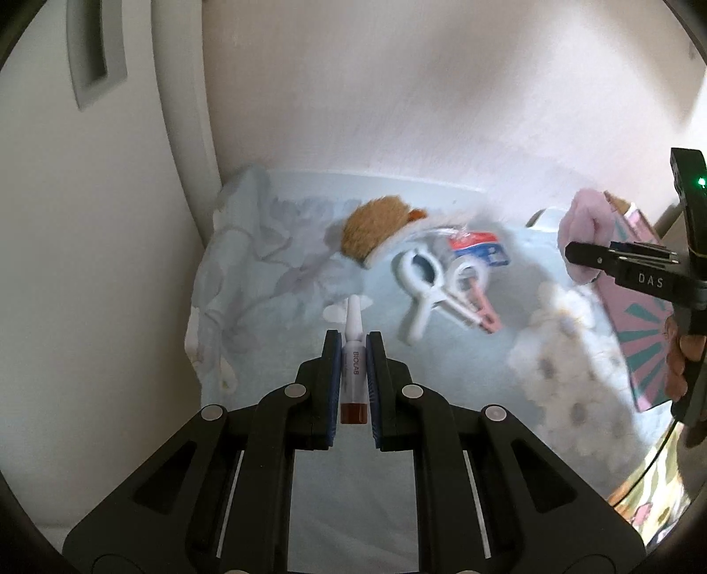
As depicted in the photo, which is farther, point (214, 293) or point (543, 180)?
point (543, 180)

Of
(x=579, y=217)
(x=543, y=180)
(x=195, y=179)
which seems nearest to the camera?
(x=579, y=217)

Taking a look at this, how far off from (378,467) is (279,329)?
127 mm

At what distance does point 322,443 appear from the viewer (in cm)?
6.4

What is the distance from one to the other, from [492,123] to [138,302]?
383mm

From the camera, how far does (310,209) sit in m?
0.290

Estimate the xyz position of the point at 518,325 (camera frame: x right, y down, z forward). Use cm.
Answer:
(16.6, 4.2, 23.2)

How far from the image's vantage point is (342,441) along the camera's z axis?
0.532 ft

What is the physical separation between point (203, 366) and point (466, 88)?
35.0 cm

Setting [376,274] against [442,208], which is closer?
[376,274]

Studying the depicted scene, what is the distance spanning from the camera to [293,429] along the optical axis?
6.5 cm

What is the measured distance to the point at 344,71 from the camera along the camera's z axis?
0.201 m

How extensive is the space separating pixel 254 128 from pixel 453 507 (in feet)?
1.038

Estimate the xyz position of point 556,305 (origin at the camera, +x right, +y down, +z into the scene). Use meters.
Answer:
(0.243, 0.026, 0.254)

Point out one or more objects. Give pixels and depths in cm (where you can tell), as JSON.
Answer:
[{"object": "pink clip", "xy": [484, 316], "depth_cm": 23.2}, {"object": "white floral cloth", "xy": [571, 353], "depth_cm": 21.7}, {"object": "white cabinet", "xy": [88, 221]}, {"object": "white BIOLAB tube", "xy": [353, 353], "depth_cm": 11.8}, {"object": "pale blue cloth", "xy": [273, 283], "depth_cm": 22.8}, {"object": "red-blue packet", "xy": [478, 248], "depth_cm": 27.0}]

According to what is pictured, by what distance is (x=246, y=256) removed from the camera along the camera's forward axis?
236mm

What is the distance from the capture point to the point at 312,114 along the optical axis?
0.237 m

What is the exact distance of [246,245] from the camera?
239mm
